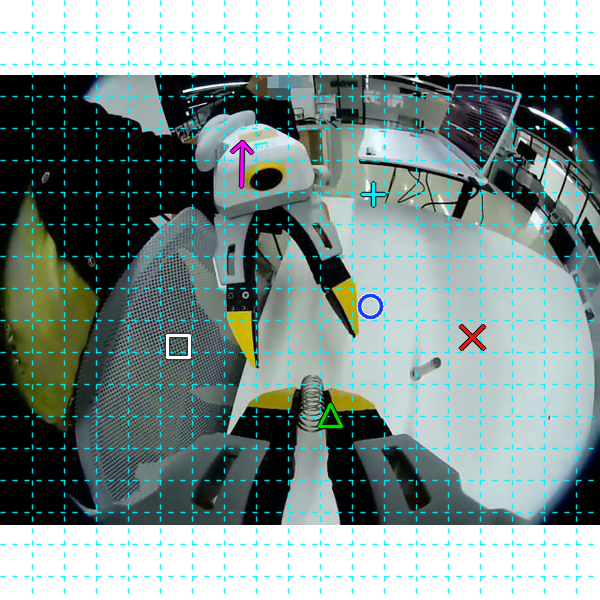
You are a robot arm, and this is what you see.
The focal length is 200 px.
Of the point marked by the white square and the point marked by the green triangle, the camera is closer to the point marked by the green triangle.
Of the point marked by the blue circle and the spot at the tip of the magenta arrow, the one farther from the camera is the point marked by the blue circle.
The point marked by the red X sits 22 cm from the camera.
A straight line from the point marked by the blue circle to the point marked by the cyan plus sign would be 183 cm long.
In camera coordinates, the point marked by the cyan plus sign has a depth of 165 cm.
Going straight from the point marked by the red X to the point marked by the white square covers 40 cm.
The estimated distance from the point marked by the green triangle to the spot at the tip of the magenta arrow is 16 cm.
